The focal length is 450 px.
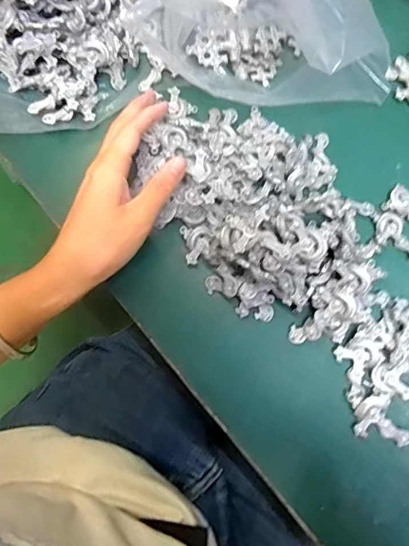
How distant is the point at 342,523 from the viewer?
1.050 feet

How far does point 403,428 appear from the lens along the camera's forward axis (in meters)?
0.322

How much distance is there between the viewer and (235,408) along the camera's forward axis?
13.24 inches

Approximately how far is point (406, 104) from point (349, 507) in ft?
1.027

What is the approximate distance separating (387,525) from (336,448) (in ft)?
0.178

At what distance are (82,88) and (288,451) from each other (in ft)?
1.047

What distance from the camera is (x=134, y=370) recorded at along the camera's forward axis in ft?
1.468

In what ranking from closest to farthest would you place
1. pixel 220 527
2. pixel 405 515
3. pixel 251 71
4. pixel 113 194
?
pixel 113 194
pixel 405 515
pixel 251 71
pixel 220 527

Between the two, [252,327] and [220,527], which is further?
[220,527]

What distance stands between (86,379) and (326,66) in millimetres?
354

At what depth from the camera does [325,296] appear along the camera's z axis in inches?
12.40

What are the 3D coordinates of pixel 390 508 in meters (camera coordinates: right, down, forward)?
(0.126, 0.154, 0.320)

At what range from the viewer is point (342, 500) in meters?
0.322

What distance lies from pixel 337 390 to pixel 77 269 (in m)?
0.200

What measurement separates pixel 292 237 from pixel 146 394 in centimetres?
22.2

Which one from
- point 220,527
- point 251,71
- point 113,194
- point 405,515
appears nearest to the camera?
point 113,194

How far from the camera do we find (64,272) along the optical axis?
0.291 meters

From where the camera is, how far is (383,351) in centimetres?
33.4

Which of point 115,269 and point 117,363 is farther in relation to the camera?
point 117,363

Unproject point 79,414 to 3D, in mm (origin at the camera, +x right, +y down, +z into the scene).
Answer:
(-108, 120, 427)

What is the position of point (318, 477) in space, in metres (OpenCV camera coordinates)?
(0.079, 0.136, 0.327)

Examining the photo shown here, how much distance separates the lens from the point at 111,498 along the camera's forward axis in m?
0.384

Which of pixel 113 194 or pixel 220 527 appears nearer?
pixel 113 194
